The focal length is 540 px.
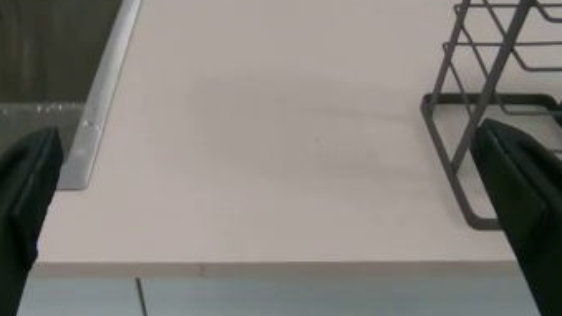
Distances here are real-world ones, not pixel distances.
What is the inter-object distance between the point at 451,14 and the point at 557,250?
0.563 meters

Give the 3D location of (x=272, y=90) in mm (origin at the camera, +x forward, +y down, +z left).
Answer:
(486, -60, 9)

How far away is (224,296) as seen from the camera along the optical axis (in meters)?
0.379

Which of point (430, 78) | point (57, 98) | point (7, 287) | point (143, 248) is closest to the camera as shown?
point (7, 287)

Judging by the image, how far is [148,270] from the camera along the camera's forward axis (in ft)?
1.096

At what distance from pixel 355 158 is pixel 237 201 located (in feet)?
0.329

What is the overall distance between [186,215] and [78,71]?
1.334 ft

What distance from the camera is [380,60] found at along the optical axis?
53.4 centimetres

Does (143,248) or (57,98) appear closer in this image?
(143,248)

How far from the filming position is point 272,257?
0.341 m

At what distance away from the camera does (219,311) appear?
39.2cm

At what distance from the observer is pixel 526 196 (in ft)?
0.360

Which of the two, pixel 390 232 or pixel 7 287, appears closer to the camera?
pixel 7 287

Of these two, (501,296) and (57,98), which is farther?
(57,98)

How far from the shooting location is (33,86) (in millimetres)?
696

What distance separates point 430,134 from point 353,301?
147mm

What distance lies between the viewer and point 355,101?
478 millimetres

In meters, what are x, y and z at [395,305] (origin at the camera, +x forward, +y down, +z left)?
(0.399, 0.107, -0.081)

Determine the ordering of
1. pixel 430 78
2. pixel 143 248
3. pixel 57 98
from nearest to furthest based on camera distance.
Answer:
pixel 143 248
pixel 430 78
pixel 57 98

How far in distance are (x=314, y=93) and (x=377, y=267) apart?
191mm

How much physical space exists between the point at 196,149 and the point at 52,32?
0.362 metres

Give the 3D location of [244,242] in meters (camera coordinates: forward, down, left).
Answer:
(0.348, 0.054, 0.024)

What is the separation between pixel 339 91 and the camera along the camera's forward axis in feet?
1.601
